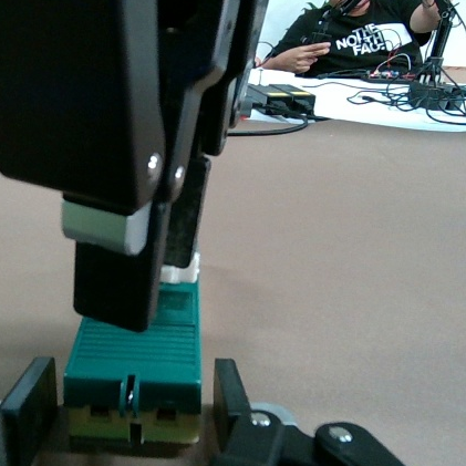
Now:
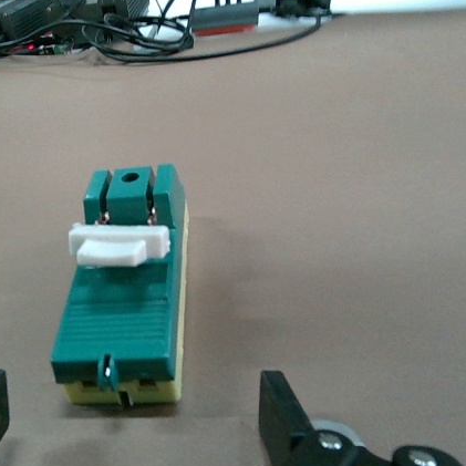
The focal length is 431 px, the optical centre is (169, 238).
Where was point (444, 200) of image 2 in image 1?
[443, 277]
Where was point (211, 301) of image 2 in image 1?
[225, 344]
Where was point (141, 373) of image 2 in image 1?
[166, 400]
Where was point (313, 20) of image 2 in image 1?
[300, 120]
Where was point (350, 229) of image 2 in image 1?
[358, 292]
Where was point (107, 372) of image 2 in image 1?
[131, 395]
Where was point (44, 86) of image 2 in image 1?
hidden
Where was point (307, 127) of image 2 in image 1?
[305, 202]
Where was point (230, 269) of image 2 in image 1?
[242, 316]
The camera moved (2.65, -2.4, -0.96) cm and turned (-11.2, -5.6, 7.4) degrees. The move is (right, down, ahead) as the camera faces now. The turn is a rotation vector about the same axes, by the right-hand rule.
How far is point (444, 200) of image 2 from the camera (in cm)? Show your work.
Match in image 1: (443, 277)
Lens distortion: small
Without the rotation = (443, 277) rotated by (11.2, 5.6, -7.4) degrees = (507, 151)
Shift in x = 507 − 444 = 63 px
Pixels from centre = 507 − 169 = 338 px
Depth = (focal length × move right − pixels from centre × move ahead) / shift = (431 × 2.65 − 338 × (-0.96)) / 63 = (1142.15 − (-324.48)) / 63 = 1466.63 / 63 = 23.3 cm
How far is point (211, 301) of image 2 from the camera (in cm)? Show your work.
Match in image 1: (225, 344)
Lens distortion: small
Without the rotation = (225, 344) rotated by (11.2, 5.6, -7.4) degrees = (274, 248)
Shift in x = 274 − 211 = 63 px
Pixels from centre = 274 − 169 = 105 px
Depth = (focal length × move right − pixels from centre × move ahead) / shift = (431 × 2.65 − 105 × (-0.96)) / 63 = (1142.15 − (-100.8)) / 63 = 1242.95 / 63 = 19.7 cm
